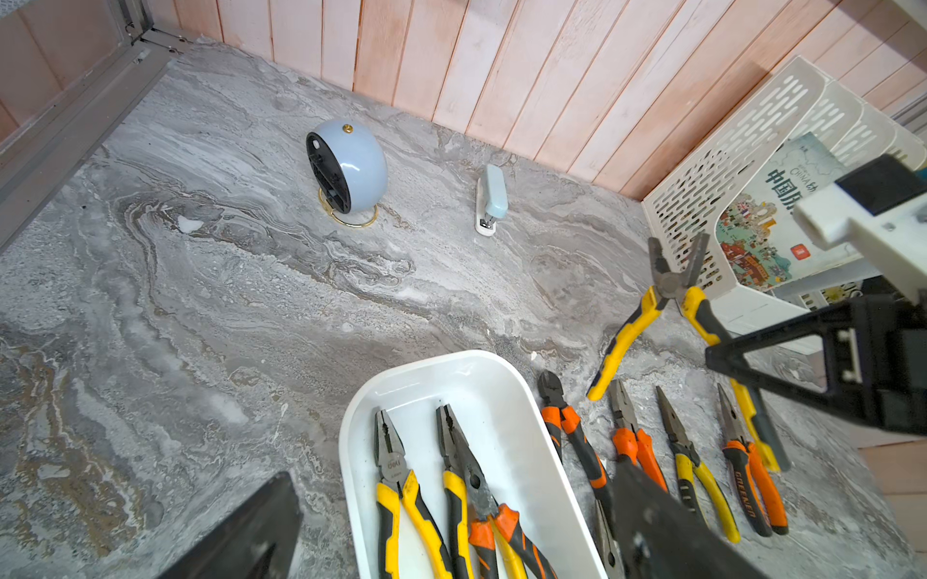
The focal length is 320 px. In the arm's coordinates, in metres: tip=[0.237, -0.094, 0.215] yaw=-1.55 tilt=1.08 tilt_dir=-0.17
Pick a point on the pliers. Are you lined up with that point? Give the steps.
Pliers: pixel (397, 487)
Where the gripper would land if lowered straight down: (366, 507)
Offset right in the image: about 0.020 m
Offset up in the image: about 0.013 m
Image right, in the arm's axes = (cos(yaw), sin(yaw)) = (cos(-1.55), sin(-1.55)) = (0.021, -1.000)
Image up, in the arm's axes = (-sin(yaw), cos(yaw)) = (1.000, 0.021)
Move = offset right * image right + offset up * image up = 0.020 * (0.021, -1.000) + 0.013 * (1.000, 0.021) = (0.013, -0.020) m
Target = tip + move = (0.237, -0.094) + (0.013, -0.020) = (0.250, -0.114) m
Length of the move = sqrt(0.013^2 + (-0.020)^2) = 0.024 m
Lined up (within 0.02 m)? 0.024 >= 0.02, so no
